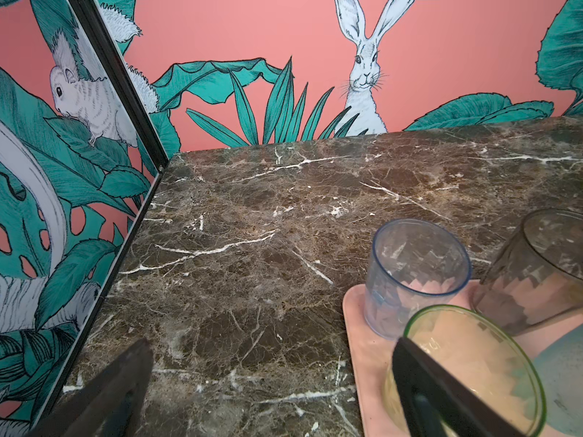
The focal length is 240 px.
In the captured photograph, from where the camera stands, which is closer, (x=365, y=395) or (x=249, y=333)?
(x=365, y=395)

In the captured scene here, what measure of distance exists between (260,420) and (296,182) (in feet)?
1.272

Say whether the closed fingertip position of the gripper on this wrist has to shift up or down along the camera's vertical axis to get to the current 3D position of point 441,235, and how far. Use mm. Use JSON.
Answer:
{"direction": "up", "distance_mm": 33}

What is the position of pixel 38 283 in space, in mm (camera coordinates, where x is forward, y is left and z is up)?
(328, 369, -88)

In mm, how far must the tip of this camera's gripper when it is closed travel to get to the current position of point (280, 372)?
256

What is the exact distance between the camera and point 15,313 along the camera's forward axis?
29.8cm

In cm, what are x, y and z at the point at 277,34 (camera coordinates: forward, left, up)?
(49.1, 3.0, 35.0)

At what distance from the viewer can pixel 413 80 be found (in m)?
0.575

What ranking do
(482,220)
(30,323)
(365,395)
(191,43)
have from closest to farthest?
(365,395), (30,323), (482,220), (191,43)

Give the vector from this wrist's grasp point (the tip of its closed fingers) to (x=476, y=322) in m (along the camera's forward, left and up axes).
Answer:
(0.116, -0.154, -0.028)

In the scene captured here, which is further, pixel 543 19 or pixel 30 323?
pixel 543 19

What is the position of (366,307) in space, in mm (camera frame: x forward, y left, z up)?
(323, -92, -104)

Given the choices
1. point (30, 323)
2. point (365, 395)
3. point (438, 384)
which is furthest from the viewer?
point (30, 323)

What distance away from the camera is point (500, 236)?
42.7 cm

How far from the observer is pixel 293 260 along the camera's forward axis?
415mm

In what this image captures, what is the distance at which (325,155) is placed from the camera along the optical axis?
23.40 inches

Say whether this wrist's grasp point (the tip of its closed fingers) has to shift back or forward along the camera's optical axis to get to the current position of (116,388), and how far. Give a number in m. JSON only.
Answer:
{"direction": "back", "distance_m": 0.024}

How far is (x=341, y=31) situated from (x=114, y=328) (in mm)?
643

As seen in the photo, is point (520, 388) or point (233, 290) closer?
point (520, 388)

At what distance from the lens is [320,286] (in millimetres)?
384

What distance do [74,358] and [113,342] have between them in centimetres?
10.2

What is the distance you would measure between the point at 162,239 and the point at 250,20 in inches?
17.25

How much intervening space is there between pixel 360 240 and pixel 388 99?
0.359 m

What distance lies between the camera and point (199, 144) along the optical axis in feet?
2.096

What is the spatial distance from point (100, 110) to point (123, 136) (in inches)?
2.88

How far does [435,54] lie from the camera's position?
543mm

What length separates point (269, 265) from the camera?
411 mm
